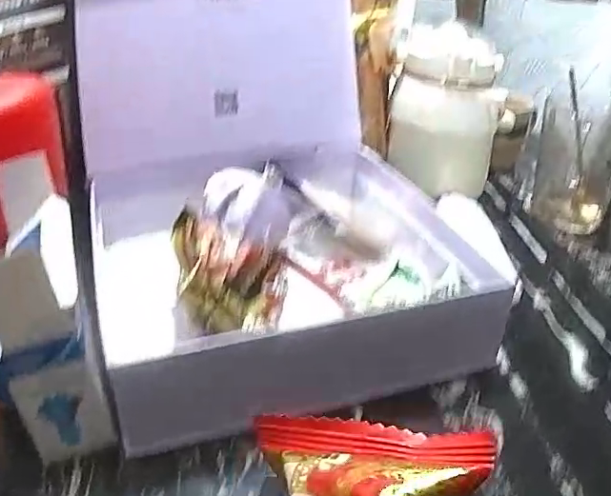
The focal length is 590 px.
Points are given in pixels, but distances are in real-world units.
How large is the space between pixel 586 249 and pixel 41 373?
0.435 meters

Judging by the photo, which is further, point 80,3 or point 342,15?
point 342,15

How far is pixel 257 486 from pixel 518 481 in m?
0.128

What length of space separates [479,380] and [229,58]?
0.993ft

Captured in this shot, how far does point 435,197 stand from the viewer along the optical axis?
19.91 inches

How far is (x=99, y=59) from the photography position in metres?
0.411

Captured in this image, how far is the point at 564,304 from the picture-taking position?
1.301ft

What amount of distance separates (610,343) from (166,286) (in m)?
0.308

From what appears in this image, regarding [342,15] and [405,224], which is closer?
[405,224]

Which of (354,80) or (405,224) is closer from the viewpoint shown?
(405,224)

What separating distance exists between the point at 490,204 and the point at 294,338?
13.07 inches

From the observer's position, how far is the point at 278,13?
0.450m

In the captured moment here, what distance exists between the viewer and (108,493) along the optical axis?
249 millimetres

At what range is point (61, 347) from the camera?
0.780ft

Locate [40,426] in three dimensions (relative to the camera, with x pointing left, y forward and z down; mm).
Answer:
(129, 250, 80)

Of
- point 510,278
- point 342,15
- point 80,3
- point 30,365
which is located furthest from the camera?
point 342,15

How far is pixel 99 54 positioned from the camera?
0.410 metres

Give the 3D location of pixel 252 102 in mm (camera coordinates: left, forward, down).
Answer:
(43, 453, -116)

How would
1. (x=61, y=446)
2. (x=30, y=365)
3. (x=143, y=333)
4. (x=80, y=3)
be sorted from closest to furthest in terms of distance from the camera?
1. (x=30, y=365)
2. (x=61, y=446)
3. (x=143, y=333)
4. (x=80, y=3)

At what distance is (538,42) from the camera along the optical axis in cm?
86.3

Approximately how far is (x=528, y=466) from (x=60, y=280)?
0.245 meters

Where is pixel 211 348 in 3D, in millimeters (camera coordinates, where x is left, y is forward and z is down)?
(43, 258, 44)

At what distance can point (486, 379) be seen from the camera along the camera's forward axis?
0.325m
